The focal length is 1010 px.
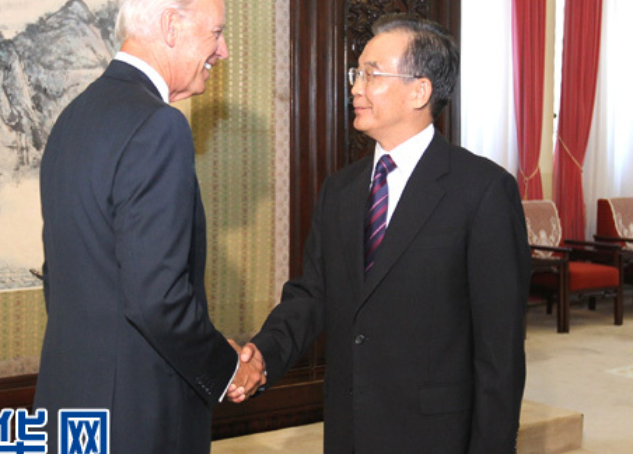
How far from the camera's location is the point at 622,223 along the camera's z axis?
890 centimetres

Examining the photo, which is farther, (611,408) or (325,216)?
(611,408)

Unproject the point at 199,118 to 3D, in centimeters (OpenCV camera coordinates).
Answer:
(-49, -45, 420)

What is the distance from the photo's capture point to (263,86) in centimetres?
436

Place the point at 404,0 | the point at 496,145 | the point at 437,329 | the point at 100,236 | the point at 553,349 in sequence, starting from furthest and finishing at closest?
the point at 496,145, the point at 553,349, the point at 404,0, the point at 437,329, the point at 100,236

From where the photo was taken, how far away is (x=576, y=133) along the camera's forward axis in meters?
9.12

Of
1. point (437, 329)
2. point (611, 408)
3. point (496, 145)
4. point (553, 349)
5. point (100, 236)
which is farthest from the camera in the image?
point (496, 145)

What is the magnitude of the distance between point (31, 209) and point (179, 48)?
197cm

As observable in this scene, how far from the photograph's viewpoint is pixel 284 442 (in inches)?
165

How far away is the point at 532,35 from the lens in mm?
8711

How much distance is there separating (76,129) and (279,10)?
258cm

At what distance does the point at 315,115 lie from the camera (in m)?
4.49

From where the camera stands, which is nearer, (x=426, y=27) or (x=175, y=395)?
(x=175, y=395)

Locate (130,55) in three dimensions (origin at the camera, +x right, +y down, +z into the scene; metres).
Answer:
(-0.37, -0.35, 2.03)

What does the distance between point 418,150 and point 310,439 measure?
2189 millimetres

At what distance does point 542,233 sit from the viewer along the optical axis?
8172 millimetres

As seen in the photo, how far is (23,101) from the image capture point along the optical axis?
379 centimetres

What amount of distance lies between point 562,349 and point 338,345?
515cm

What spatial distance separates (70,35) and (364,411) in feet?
7.29

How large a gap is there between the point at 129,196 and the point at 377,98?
0.74 metres

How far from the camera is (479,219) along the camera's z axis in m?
2.24

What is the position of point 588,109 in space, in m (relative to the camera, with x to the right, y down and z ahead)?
(2.47, -1.06, 9.16)
